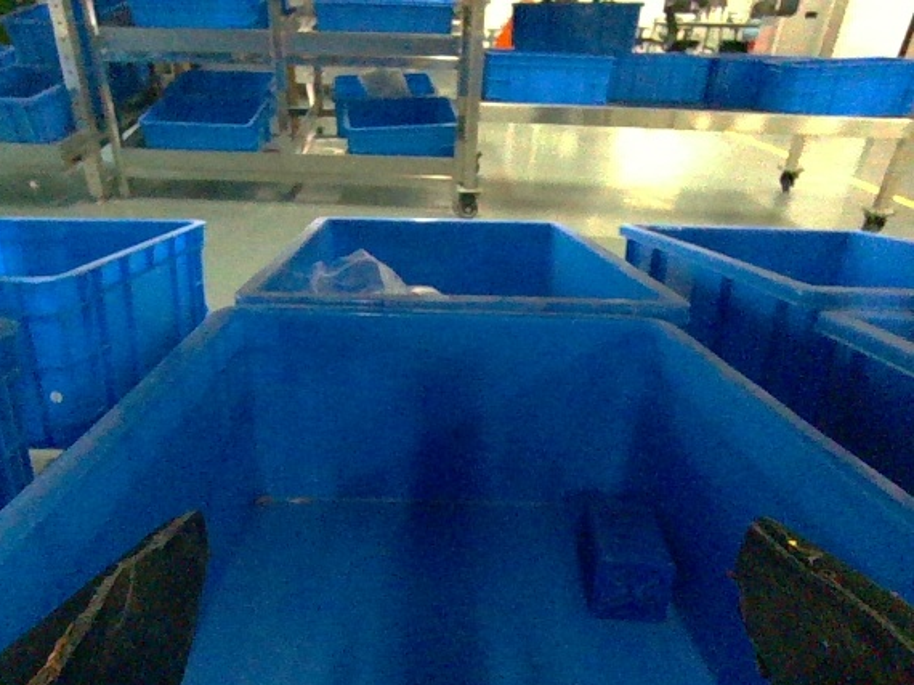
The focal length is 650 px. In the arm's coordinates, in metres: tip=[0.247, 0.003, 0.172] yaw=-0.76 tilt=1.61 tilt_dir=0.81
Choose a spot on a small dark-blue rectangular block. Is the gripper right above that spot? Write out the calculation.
Small dark-blue rectangular block: at (626, 562)
Going straight down, the gripper lands: below the picture
Gap right in the picture ≈ 0.118 m
Gap up in the picture ≈ 0.214 m
Picture right, in the arm's axes = (cos(yaw), sin(yaw)) = (cos(-0.76), sin(-0.76)) = (0.725, -0.689)
Picture up, in the arm's axes = (-sin(yaw), cos(yaw)) = (0.689, 0.725)
Move = gap right × picture right + gap up × picture up = 0.118 × (0.725, -0.689) + 0.214 × (0.689, 0.725) = (0.233, 0.074) m
Target = tip + move = (0.247, 0.003) + (0.233, 0.074) = (0.480, 0.077) m
Length of the move = √(0.233² + 0.074²) = 0.244 m
Lined up (within 0.02 m)? 0.244 ≥ 0.02, so no
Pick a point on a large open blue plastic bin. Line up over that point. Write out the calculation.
Large open blue plastic bin: at (433, 403)
Going straight down, the gripper lands: below the picture
Gap right in the picture ≈ 0.008 m
Gap up in the picture ≈ 0.352 m
Picture right, in the arm's axes = (cos(yaw), sin(yaw)) = (cos(-0.76), sin(-0.76)) = (0.725, -0.689)
Picture up, in the arm's axes = (-sin(yaw), cos(yaw)) = (0.689, 0.725)
Move = gap right × picture right + gap up × picture up = 0.008 × (0.725, -0.689) + 0.352 × (0.689, 0.725) = (0.248, 0.250) m
Target = tip + move = (0.247, 0.003) + (0.248, 0.250) = (0.495, 0.253) m
Length of the move = √(0.248² + 0.250²) = 0.352 m
Lined up to begin with (within 0.02 m)? 0.352 ≥ 0.02, so no
